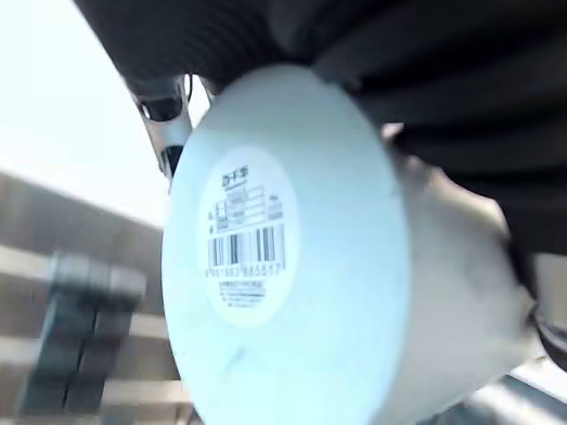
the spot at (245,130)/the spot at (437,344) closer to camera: The spot at (437,344).
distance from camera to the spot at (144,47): 7.8 cm.
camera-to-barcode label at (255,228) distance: 7.7 cm.
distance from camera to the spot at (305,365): 6.5 cm.
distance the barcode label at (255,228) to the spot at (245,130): 2.4 cm.
